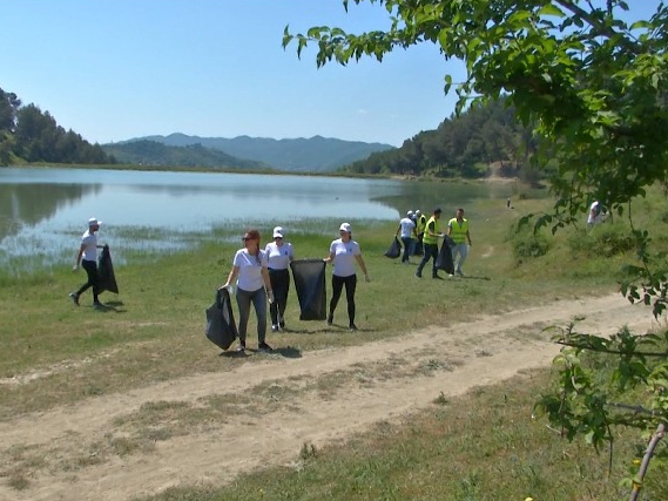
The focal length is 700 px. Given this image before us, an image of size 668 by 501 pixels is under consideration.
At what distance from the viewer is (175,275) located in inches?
794

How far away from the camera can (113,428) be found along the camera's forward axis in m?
7.14

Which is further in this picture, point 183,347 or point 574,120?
point 183,347

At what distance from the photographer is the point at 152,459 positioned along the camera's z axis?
643 centimetres

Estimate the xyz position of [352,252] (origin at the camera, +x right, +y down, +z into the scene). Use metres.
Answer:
(0.32, 0.04, 12.23)

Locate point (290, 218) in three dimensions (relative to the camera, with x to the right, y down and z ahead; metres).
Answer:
(-2.71, -1.97, 43.71)

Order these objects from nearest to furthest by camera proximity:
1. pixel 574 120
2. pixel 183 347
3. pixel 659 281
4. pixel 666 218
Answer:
1. pixel 574 120
2. pixel 659 281
3. pixel 183 347
4. pixel 666 218

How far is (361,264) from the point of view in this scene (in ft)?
41.8

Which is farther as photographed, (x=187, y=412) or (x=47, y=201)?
(x=47, y=201)

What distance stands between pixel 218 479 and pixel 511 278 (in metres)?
14.8

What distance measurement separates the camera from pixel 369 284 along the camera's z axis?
56.3 ft

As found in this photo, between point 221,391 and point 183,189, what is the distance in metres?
72.4

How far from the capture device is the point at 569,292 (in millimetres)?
15208

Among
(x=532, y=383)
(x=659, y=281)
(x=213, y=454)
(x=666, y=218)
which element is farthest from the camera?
(x=666, y=218)

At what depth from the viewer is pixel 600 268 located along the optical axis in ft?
60.2

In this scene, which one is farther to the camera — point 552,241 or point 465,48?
point 552,241

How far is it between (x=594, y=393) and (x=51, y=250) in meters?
25.6

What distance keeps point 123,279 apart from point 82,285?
317cm

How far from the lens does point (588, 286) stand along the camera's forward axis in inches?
637

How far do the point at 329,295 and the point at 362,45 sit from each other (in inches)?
525

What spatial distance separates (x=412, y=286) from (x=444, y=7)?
14089 mm

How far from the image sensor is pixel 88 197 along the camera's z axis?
5588cm

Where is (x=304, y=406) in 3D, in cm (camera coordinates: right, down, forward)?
(-33, 176, 792)
